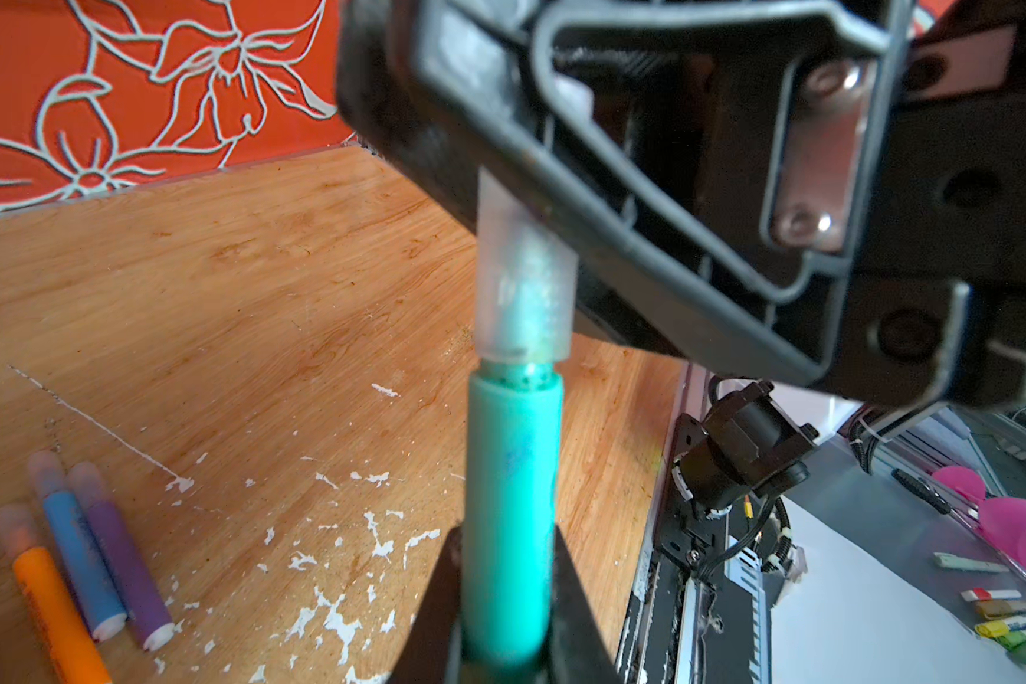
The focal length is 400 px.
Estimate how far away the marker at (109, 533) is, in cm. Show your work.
Real size ≈ 13.4 cm
Edges: (78, 464), (162, 646)
Apparent size = √((162 − 78)² + (646 − 464)²) = 200 px
Distance = focal length × real size ÷ apparent size = 400 × 13.4 ÷ 200 = 26.8 cm
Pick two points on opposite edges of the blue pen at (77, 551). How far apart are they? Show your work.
Real size ≈ 13.4 cm
Edges: (36, 452), (113, 635)
Apparent size = √((113 − 36)² + (635 − 452)²) = 199 px
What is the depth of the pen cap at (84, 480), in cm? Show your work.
Real size ≈ 3.1 cm
Edges: (76, 464), (96, 503)
Apparent size = √((96 − 76)² + (503 − 464)²) = 44 px
Distance = focal length × real size ÷ apparent size = 400 × 3.1 ÷ 44 = 28.2 cm
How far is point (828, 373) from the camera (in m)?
0.07
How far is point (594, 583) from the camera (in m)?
0.35
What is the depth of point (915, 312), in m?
0.06
